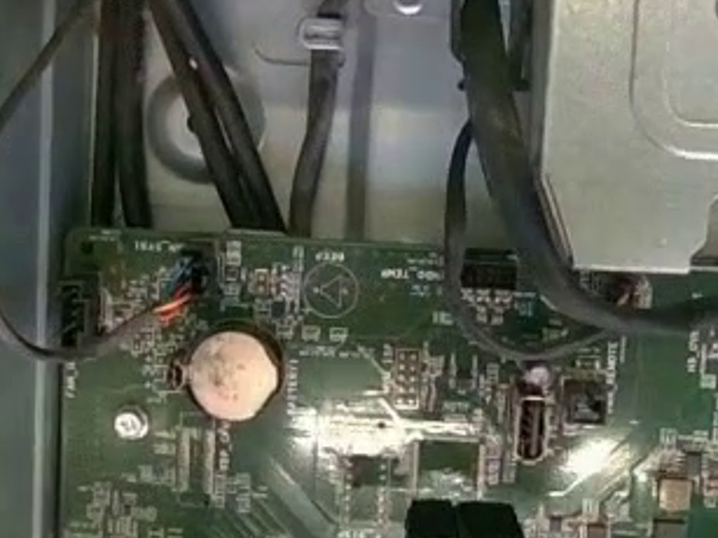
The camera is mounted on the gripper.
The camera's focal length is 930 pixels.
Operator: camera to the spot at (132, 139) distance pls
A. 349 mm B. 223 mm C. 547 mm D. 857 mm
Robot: B
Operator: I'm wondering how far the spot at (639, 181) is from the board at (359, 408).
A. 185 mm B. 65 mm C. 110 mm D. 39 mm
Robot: C
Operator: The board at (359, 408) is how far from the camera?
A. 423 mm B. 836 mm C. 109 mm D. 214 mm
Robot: D
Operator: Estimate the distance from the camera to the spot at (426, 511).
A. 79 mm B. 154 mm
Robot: B
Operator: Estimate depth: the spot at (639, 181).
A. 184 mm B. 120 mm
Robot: B
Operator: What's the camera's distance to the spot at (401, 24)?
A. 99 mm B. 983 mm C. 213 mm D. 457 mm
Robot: C
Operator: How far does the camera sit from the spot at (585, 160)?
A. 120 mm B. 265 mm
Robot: A
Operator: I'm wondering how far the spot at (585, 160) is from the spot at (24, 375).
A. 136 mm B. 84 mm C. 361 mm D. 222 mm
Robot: A
